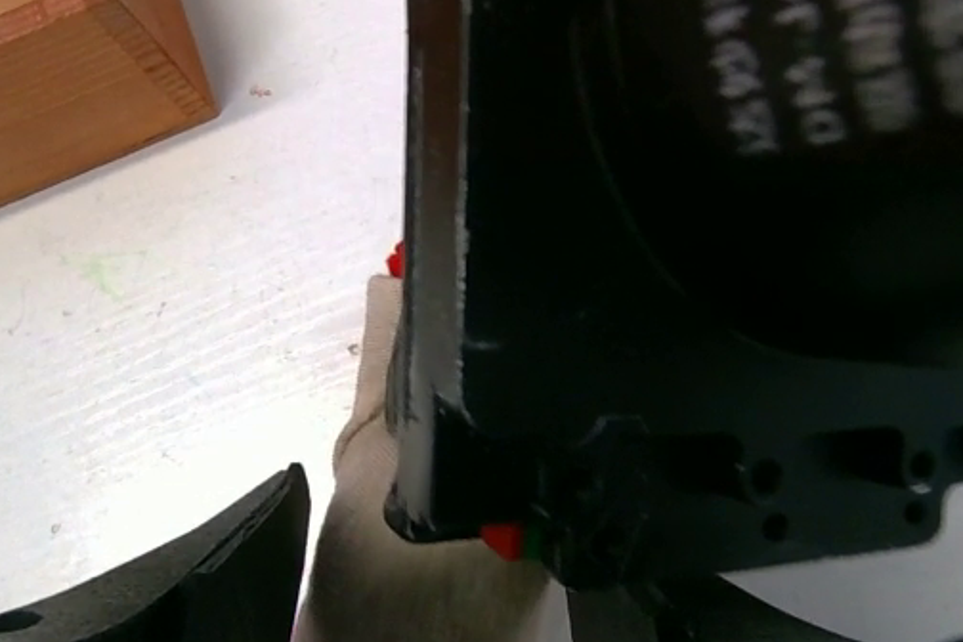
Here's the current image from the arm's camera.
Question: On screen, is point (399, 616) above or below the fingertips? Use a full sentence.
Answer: Point (399, 616) appears below the fingertips in the image.

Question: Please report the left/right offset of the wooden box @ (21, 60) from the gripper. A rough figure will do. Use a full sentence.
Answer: The TCP must translate sideways to align with the wooden box @ (21, 60), by 9 centimetres left.

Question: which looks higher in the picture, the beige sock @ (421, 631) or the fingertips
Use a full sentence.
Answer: In the picture, the fingertips appear higher than the beige sock @ (421, 631).

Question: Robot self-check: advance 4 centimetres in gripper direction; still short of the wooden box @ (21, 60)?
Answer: Yes.

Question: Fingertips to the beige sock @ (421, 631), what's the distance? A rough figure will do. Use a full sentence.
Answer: Measured at the fingertips, my distance to the beige sock @ (421, 631) is 3 centimetres.

